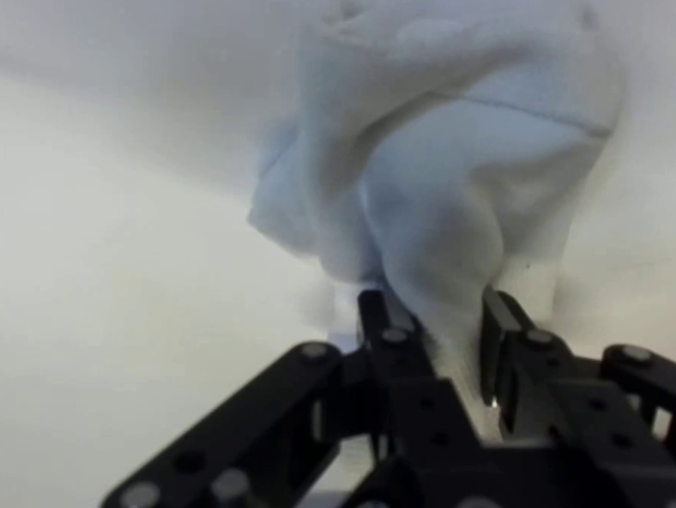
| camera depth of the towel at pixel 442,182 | 15 centimetres |
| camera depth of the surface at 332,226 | 17 centimetres |
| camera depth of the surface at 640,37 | 15 centimetres |
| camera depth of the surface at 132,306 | 20 centimetres |
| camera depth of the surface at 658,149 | 18 centimetres |
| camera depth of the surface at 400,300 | 15 centimetres |
